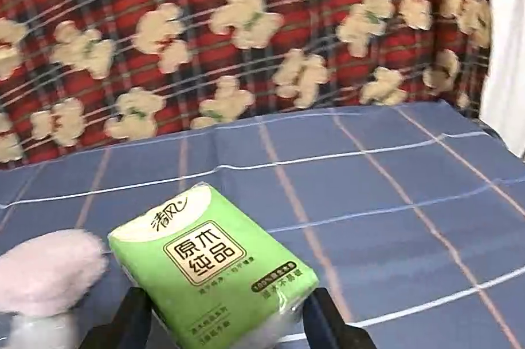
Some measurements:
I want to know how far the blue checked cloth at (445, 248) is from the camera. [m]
around 0.203 m
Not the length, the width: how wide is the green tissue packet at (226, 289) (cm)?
around 4.7 cm
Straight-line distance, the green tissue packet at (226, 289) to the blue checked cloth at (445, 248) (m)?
around 0.176 m
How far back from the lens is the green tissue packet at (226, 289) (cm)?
around 10.8 cm
